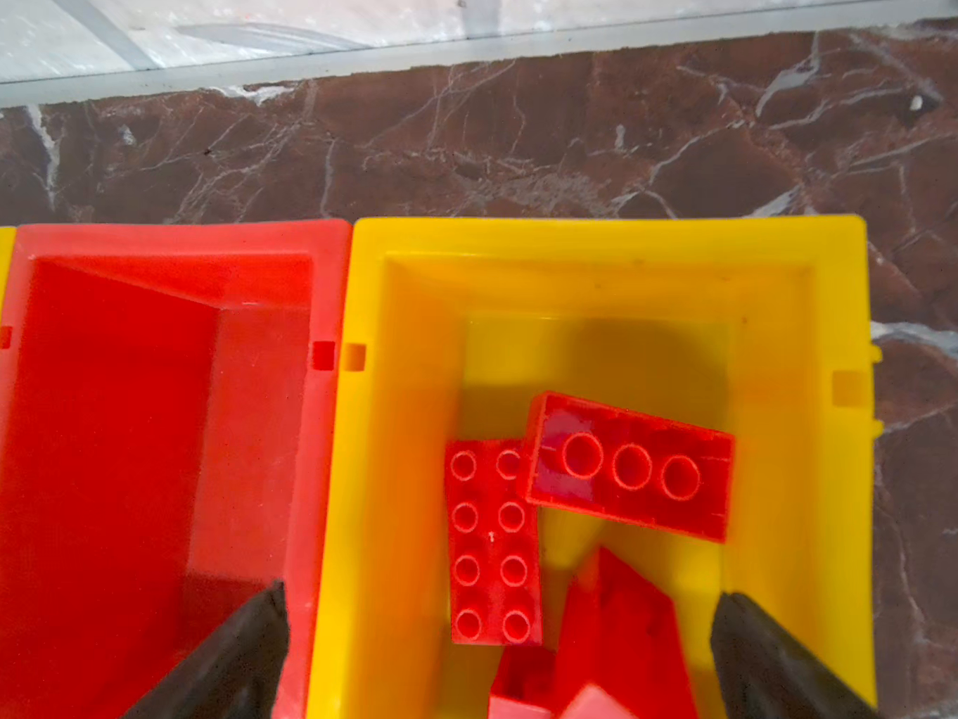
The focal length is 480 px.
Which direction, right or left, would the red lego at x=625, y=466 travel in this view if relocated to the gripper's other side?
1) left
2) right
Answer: 1) left
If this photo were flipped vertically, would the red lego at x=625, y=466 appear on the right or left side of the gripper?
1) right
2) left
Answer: 1) right
